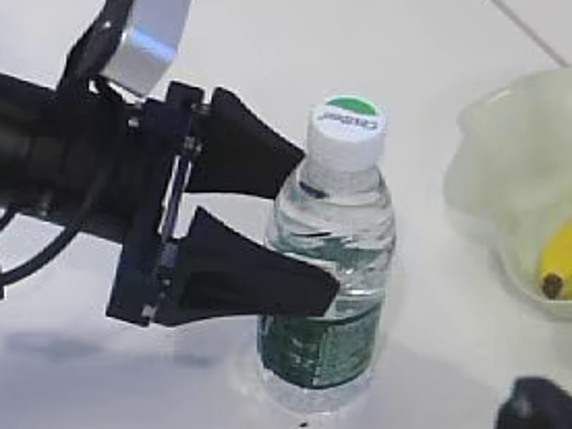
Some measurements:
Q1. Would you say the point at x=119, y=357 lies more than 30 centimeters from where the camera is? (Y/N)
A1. Y

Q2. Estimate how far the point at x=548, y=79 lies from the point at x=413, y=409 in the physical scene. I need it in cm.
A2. 24.2 centimeters

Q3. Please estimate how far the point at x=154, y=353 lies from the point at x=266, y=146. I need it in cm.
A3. 15.5 centimeters

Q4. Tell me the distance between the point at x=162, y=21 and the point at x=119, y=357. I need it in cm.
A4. 21.8 centimeters

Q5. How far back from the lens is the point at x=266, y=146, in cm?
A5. 45.6 centimeters

